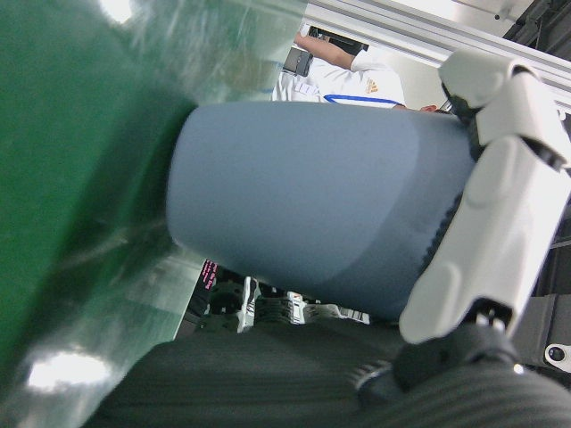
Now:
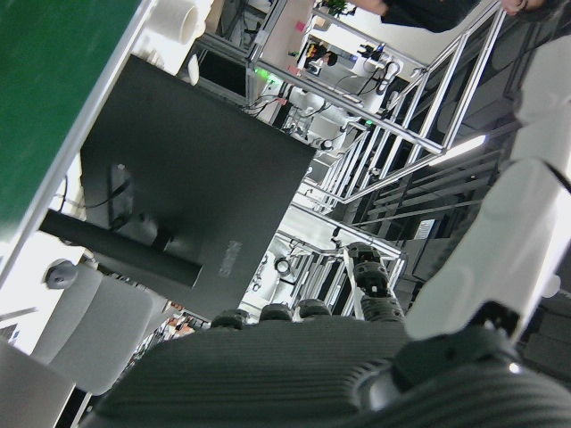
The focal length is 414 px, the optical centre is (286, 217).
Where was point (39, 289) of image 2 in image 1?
out of view
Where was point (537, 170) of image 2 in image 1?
moved
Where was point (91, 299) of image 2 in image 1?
out of view
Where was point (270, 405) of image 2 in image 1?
on the gripper
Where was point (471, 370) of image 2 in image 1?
on the gripper
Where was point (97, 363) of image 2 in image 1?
out of view
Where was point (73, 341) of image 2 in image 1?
out of view
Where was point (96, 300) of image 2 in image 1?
out of view
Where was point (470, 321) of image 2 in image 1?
on the gripper
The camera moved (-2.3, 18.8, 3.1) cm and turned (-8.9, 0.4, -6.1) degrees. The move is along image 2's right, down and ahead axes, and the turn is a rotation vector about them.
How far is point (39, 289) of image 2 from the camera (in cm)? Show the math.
Match in image 1: out of view, so can't triangulate
Depth by eye ~ 91.1 cm
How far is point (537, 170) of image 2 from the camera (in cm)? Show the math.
Match in image 1: it moved, so can't triangulate
Depth by eye ~ 8.4 cm
